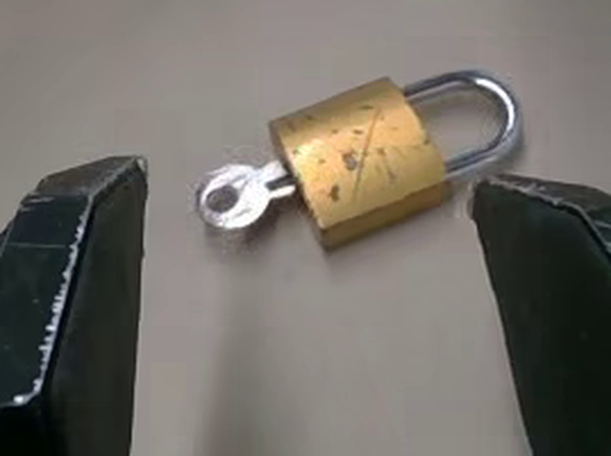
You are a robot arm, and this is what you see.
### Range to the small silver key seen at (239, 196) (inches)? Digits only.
5.9

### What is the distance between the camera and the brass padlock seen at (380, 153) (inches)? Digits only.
5.8

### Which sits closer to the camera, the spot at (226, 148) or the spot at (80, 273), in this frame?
spot at (80, 273)

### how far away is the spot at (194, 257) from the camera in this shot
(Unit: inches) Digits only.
5.7

